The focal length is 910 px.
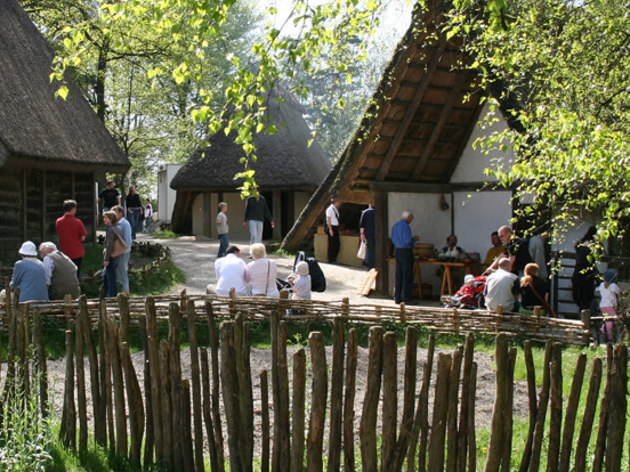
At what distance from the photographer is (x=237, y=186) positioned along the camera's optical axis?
29.2 metres

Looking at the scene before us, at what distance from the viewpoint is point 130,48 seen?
2980cm

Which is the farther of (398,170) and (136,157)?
(136,157)

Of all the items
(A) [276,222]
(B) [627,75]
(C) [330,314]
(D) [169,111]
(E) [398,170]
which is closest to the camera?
(B) [627,75]

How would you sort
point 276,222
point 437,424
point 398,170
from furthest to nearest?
point 276,222 → point 398,170 → point 437,424

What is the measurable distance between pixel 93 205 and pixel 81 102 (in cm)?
287

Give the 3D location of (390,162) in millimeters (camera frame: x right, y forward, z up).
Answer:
(1187, 14671, 1172)

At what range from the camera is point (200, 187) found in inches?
1196

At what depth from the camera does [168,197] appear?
36074 millimetres

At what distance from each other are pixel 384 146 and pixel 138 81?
26917 millimetres

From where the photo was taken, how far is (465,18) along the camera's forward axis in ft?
36.5

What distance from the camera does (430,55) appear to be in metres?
13.9

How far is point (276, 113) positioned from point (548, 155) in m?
24.4

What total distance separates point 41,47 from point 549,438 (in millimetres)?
18257

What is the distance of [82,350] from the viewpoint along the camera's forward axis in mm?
5724

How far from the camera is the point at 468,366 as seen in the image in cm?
444

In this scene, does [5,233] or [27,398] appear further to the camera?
[5,233]

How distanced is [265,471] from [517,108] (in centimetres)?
917

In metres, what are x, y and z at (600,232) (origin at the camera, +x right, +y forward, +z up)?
(2.11, 7.08, 0.03)

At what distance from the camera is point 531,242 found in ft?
43.0

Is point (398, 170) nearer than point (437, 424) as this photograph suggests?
No

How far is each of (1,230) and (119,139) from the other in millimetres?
24536

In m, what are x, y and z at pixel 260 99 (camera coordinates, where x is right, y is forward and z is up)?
(-0.40, 6.61, 0.99)
